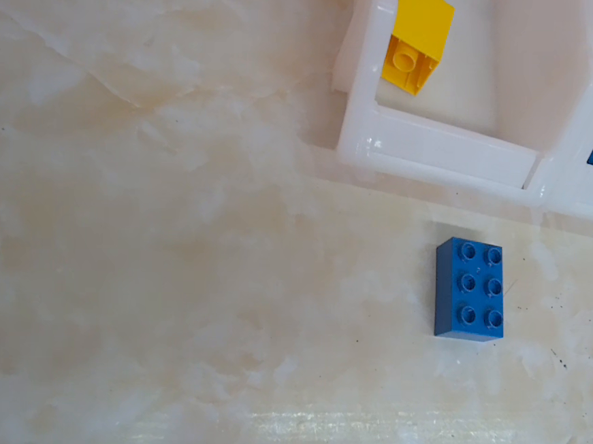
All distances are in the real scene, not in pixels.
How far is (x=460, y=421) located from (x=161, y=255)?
16.6 centimetres

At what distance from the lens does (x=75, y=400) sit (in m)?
0.199

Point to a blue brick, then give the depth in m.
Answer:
(470, 289), 0.223 m

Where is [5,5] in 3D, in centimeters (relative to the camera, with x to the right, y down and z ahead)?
(-12.6, -8.8, 25.0)

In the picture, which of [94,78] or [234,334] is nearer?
[234,334]

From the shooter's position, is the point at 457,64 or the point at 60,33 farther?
the point at 457,64

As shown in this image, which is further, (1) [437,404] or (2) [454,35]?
(2) [454,35]

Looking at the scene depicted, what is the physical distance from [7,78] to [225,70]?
9.2 cm

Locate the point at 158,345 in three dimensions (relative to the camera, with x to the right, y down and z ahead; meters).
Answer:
(-0.058, 0.051, 0.211)

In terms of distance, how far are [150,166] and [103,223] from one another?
32 mm

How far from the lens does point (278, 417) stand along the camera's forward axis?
20.8cm

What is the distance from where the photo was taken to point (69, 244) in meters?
0.219

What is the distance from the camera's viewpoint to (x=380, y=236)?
24.6 cm

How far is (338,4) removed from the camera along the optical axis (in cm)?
29.0

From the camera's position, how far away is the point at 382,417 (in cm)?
21.5

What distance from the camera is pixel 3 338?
0.203 meters

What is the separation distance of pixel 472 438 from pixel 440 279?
8.1 centimetres

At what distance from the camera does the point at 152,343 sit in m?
0.211

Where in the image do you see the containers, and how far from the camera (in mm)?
[546, 182], 230 mm
